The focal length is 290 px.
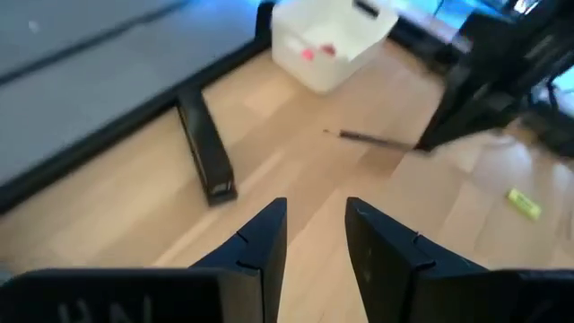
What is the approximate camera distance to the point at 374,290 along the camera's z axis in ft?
0.253

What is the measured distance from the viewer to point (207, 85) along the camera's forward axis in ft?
1.432

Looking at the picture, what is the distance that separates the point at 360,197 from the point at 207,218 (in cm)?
19.8

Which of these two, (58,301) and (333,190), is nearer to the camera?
(58,301)

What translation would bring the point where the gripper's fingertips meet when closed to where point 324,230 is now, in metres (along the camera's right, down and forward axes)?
(0.032, 0.061, 0.245)

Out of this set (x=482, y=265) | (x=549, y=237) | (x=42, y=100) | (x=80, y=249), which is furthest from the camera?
(x=42, y=100)

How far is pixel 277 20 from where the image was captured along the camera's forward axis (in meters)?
0.430

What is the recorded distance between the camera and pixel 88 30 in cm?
162.1

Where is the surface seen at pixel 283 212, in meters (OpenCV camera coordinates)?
(-0.002, 0.015, 0.094)

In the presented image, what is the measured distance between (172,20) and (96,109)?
0.791 meters

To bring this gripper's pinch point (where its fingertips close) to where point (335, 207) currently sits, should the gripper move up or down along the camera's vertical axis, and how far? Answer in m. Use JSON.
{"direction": "down", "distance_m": 0.036}

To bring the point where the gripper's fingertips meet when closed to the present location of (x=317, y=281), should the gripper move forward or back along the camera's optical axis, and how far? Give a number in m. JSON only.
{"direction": "forward", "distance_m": 0.212}

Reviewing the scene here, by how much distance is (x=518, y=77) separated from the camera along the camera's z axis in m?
0.271

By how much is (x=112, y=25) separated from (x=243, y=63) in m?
1.666

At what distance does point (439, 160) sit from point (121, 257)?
1.462ft

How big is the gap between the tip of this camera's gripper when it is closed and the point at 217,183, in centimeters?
22.3

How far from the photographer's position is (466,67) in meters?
0.297

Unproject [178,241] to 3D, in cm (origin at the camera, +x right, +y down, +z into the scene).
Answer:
(-12.2, 8.4, 31.5)

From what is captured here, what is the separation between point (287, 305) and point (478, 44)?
0.312 m

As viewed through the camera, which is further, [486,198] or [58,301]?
[486,198]

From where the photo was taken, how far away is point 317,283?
321 millimetres

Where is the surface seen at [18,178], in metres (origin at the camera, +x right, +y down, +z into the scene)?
(-0.285, 0.015, 0.302)

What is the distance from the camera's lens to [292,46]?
443mm

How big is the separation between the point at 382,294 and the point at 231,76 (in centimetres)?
43.6

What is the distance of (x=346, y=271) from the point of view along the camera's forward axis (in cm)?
33.3

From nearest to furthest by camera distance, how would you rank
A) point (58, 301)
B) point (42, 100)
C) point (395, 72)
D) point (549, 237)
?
point (58, 301)
point (549, 237)
point (395, 72)
point (42, 100)

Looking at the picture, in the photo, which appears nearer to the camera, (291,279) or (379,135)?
(291,279)
